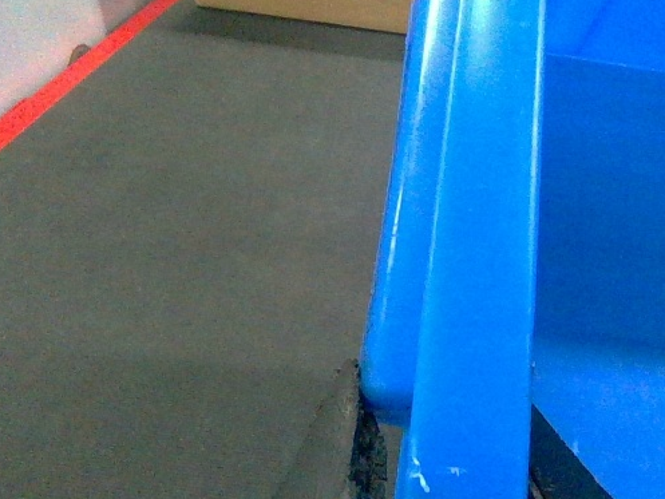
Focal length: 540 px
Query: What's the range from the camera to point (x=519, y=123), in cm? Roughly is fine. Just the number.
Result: 8
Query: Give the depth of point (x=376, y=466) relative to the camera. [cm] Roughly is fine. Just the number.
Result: 8
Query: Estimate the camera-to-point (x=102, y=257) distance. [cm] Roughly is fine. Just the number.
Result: 54
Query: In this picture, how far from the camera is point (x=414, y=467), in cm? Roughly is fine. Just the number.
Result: 6
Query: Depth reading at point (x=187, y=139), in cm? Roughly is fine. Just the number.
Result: 70
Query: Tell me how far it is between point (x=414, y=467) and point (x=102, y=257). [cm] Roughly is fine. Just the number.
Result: 53
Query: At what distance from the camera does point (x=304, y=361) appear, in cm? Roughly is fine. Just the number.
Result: 45
